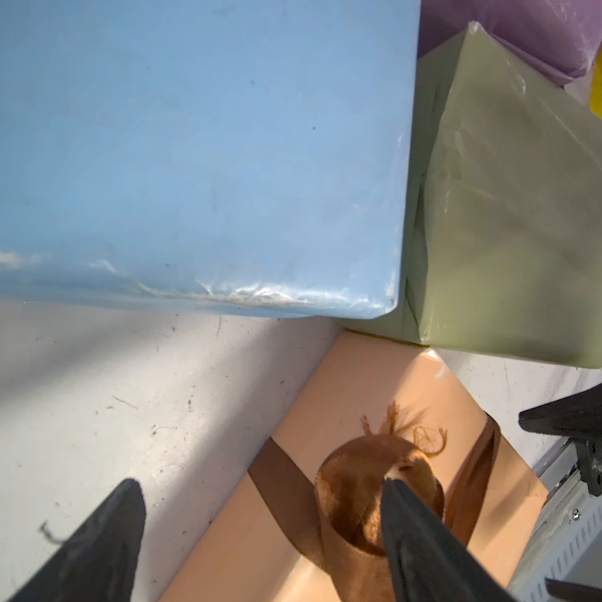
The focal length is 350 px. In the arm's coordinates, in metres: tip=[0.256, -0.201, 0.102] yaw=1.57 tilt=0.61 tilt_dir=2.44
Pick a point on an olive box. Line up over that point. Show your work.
Olive box: at (520, 214)
Going straight down, the gripper lands at: (199, 408)
Gap right in the picture ≈ 0.144 m
Gap up in the picture ≈ 0.090 m
Picture right, in the arm's axes = (cos(yaw), sin(yaw)) = (cos(1.57), sin(1.57)) = (0.001, 1.000)
Picture up, in the arm's axes = (-sin(yaw), cos(yaw)) = (-1.000, 0.001)
Move = gap right · picture right + gap up · picture up = 0.144 · (0.001, 1.000) + 0.090 · (-1.000, 0.001) = (-0.090, 0.144) m
New position = tip + move = (0.256, -0.201) + (-0.090, 0.144) = (0.166, -0.057) m
Length of the move = √((-0.090)² + 0.144²) = 0.170 m
Already lined up (within 0.02 m)? 0.170 ≥ 0.02, so no
